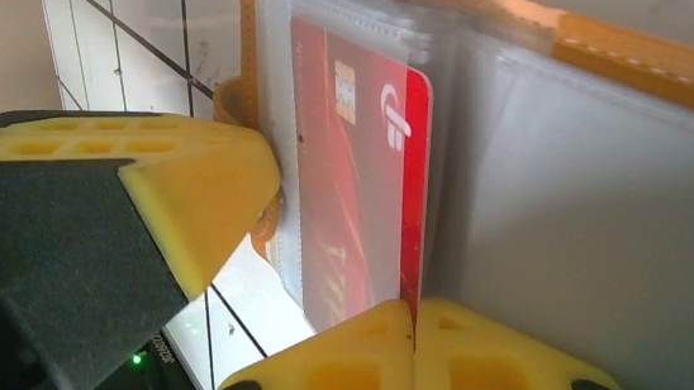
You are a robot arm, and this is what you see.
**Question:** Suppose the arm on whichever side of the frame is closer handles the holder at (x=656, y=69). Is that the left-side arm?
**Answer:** no

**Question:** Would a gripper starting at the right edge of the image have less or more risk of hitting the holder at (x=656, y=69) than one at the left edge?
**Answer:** more

